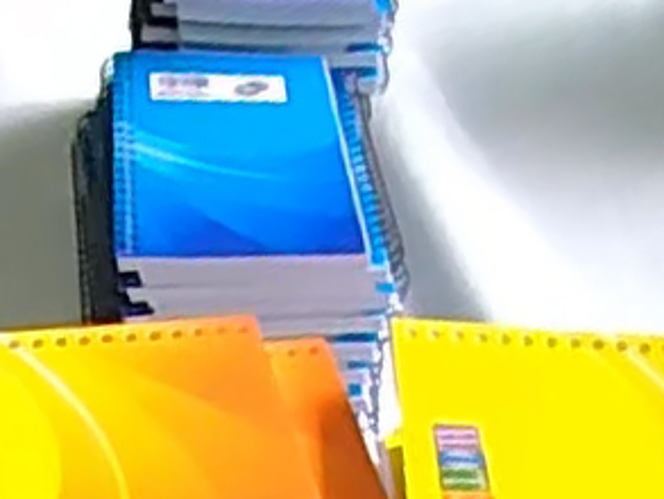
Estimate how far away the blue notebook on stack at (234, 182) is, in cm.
51.2
